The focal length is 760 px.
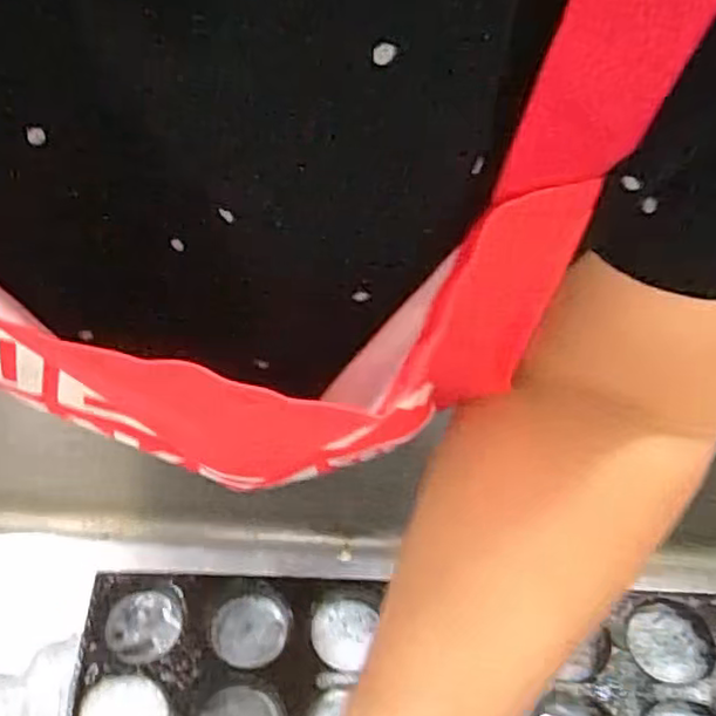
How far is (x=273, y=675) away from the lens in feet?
1.819

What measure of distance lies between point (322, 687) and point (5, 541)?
30.7 cm

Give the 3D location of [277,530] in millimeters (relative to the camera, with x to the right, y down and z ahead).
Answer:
(-78, 167, 683)

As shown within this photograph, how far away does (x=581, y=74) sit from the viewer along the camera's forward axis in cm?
16.4

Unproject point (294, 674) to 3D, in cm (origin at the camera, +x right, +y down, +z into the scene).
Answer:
(-5.2, 25.2, 55.6)

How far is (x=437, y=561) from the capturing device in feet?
0.957

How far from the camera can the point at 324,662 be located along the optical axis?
0.562 meters

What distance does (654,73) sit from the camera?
6.31 inches

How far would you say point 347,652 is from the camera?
0.580m

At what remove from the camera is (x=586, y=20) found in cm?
15.7

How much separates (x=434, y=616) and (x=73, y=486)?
0.491m

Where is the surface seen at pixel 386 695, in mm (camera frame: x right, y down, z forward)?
(10, 133, 275)

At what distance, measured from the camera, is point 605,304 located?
244mm

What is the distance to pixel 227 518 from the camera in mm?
692
